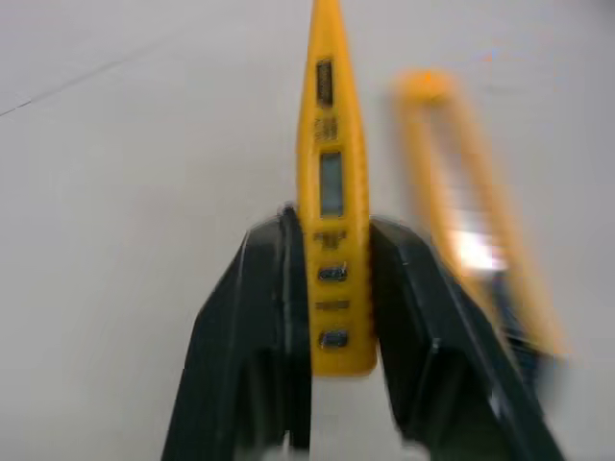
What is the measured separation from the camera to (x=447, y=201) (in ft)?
0.50

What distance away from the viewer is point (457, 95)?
0.17m

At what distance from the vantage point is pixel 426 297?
0.202 feet

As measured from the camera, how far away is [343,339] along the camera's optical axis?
0.08m

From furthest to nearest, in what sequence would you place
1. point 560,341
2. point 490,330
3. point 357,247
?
1. point 560,341
2. point 357,247
3. point 490,330

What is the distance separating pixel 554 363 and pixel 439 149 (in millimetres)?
91

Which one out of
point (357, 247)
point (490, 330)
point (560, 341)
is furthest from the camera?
point (560, 341)

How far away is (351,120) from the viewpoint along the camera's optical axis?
9.2 centimetres

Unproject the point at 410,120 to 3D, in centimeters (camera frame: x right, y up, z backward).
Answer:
(4.6, 4.8, -16.6)

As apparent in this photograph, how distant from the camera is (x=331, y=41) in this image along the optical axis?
0.315 ft

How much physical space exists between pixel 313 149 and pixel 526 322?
9.6cm

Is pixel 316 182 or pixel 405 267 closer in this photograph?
pixel 405 267

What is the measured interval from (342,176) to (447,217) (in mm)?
76

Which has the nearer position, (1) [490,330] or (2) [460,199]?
(1) [490,330]

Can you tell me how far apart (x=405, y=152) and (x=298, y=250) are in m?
0.11

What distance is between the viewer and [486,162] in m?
0.15

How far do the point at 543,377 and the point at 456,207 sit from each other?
0.07 meters

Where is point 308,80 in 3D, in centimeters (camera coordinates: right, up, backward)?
(0.1, 3.8, -9.7)

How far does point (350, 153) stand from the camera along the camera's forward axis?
9.0cm

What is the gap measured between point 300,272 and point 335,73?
54 millimetres

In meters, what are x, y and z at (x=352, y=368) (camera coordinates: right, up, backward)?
(0.010, -0.030, -0.081)

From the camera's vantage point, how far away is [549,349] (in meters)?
0.12

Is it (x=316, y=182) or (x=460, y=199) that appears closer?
(x=316, y=182)
